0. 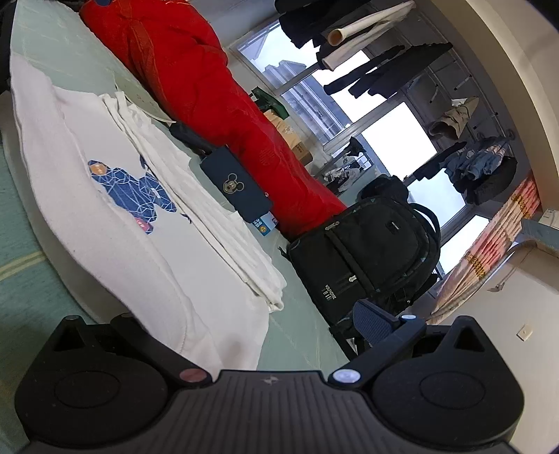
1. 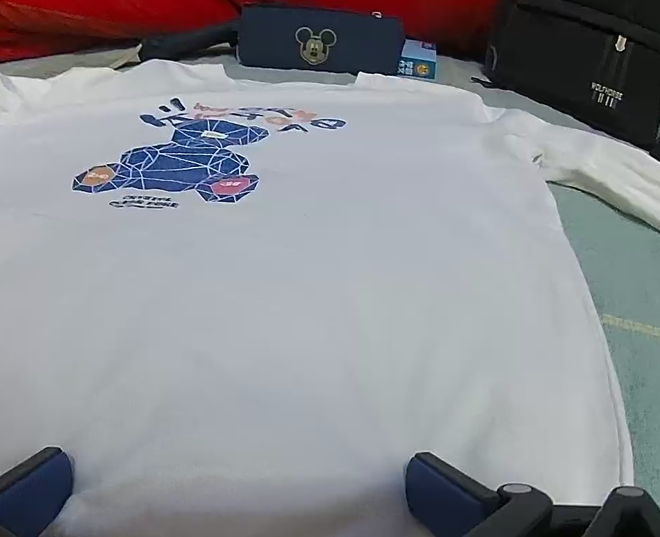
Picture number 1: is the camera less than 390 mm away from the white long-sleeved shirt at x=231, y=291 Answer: yes
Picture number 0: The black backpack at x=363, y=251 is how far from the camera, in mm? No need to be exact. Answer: That's 672 mm.
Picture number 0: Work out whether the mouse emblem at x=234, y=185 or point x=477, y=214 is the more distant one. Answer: Farther: point x=477, y=214
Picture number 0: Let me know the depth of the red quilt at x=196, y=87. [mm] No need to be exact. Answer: Depth: 687 mm.
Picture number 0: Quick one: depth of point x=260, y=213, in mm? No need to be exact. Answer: Its depth is about 622 mm.
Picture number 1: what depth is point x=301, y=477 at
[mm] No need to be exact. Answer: Around 131 mm.
